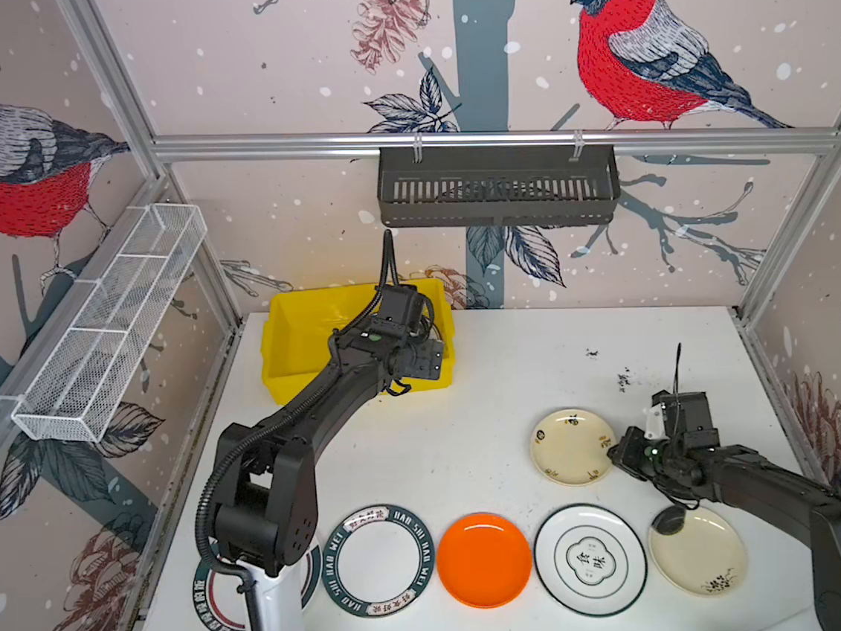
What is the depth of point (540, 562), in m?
0.865
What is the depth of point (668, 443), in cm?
81.0
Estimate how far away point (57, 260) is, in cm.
77.5
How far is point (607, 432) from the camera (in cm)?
97.4
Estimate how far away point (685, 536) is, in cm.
90.1
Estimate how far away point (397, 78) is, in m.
0.911
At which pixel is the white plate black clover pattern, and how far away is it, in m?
(589, 561), 0.873 m
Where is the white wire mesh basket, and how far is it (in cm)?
(122, 299), 83.8 cm
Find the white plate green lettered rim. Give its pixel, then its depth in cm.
(377, 561), 87.7 cm
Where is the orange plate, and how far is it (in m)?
(485, 560), 0.873 m
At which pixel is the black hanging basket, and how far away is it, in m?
(415, 191), 0.968 m
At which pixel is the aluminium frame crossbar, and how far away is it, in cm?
(173, 148), 95.9 cm
